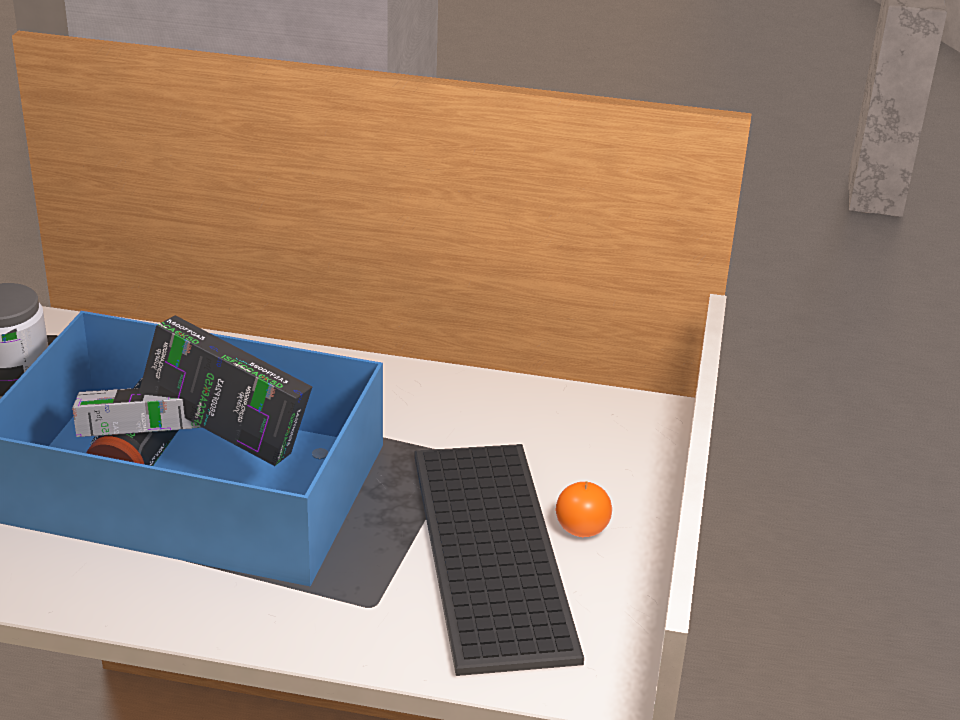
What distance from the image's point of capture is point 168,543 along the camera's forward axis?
1.61 metres

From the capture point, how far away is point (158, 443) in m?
1.71

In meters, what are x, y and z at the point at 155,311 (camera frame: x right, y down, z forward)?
(-0.478, -0.071, 2.203)

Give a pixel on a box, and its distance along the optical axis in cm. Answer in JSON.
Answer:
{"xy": [226, 389], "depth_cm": 163.5}

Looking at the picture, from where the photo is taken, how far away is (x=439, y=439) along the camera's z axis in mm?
1814

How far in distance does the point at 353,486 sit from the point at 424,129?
1.709ft

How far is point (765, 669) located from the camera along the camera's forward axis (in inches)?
106.78

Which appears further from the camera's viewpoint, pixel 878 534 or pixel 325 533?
pixel 878 534

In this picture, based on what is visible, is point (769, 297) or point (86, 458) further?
point (769, 297)

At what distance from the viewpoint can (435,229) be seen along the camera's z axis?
2.04 m

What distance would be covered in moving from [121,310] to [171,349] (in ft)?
1.98

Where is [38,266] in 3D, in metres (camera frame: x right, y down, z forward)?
(-1.123, -0.238, 3.804)

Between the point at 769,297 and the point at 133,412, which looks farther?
the point at 769,297

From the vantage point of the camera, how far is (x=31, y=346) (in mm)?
1767

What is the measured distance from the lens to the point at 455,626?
1526mm

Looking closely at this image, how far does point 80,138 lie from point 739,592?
152.9cm

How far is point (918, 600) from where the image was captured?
2881 millimetres

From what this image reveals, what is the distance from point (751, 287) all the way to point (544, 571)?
93.44 inches
